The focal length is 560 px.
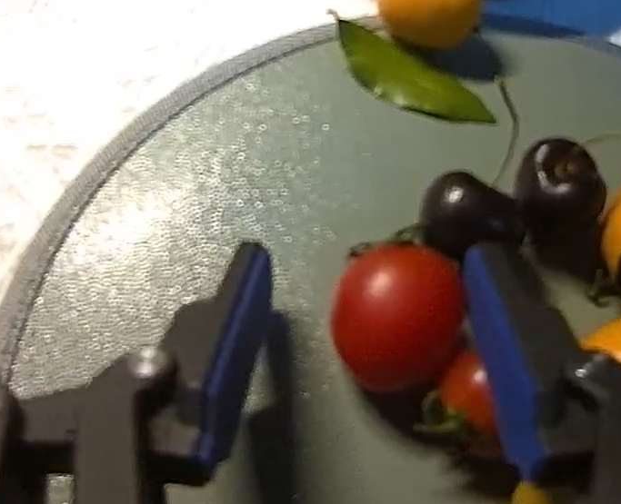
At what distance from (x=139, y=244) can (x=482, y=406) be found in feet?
0.30

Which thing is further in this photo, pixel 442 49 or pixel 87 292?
pixel 442 49

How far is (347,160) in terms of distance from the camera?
0.535 ft

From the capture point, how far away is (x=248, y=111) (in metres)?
0.17

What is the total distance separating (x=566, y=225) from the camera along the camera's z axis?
13.9 cm

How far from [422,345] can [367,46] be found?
0.11 metres

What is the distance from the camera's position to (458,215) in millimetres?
132

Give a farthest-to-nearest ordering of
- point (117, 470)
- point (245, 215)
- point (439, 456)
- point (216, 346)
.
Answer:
1. point (245, 215)
2. point (439, 456)
3. point (216, 346)
4. point (117, 470)

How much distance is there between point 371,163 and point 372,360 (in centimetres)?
6.9

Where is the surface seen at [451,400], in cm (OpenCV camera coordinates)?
(2.8, 3.2, 11.2)

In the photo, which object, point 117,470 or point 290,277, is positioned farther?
point 290,277

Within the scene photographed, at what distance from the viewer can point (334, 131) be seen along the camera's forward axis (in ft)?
0.55

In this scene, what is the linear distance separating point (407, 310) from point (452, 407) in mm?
23

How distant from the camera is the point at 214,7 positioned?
0.19 m

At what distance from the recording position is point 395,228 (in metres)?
0.15

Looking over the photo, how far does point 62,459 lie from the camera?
7.5cm

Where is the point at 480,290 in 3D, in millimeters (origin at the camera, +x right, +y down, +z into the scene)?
(33, 8, 108)

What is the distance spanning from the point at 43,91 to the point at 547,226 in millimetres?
162

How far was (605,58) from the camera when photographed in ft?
0.65

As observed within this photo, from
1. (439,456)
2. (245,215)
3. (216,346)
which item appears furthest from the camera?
(245,215)

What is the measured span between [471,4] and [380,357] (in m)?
0.12

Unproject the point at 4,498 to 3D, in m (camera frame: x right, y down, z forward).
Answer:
(-0.042, 0.037, 0.064)
